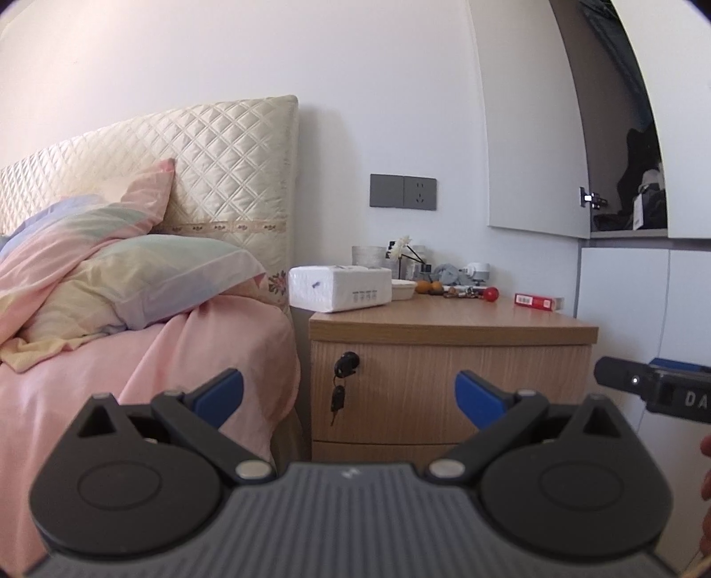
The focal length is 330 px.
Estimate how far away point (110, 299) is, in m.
0.30
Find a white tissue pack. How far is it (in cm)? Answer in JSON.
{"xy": [334, 287], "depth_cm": 40.9}
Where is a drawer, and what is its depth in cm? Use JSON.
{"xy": [401, 390], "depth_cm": 39.1}
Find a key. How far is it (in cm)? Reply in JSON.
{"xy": [339, 392], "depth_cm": 36.6}
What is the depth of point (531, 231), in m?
0.80
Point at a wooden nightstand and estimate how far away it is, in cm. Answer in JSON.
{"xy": [401, 412], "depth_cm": 39.5}
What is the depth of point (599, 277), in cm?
70.9
